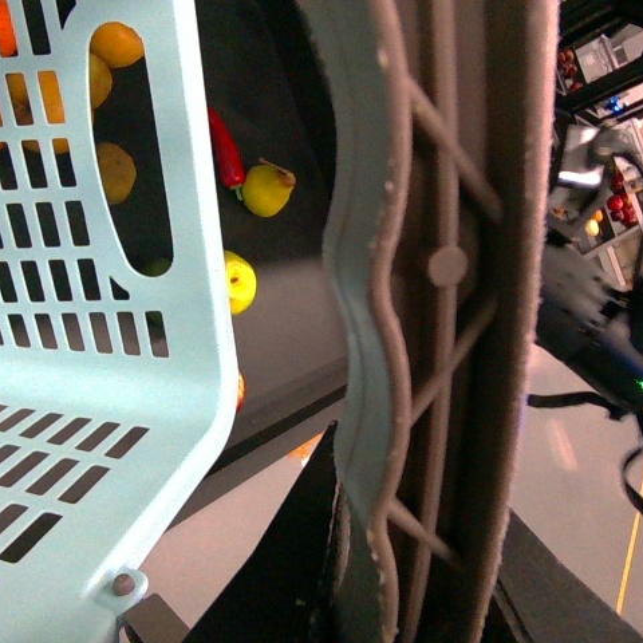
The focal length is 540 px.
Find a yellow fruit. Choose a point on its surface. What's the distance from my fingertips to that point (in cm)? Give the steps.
Where the fingertips would meet: pixel (378, 439), depth ≈ 10.2 cm
Yellow fruit: pixel (268, 186), depth ≈ 70.3 cm
Forward = object depth - fingertip depth = 70.3 - 10.2 = 60.1 cm
Right of the fingertips ≈ -9.2 cm
Down from the fingertips ≈ -20.6 cm
Straight-line distance = √(forward² + right² + down²) = √(60.1² + (-9.2)² + (-20.6)²) = 64.2 cm
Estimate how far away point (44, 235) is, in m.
0.27
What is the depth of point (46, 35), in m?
0.22
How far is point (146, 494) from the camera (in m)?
0.20
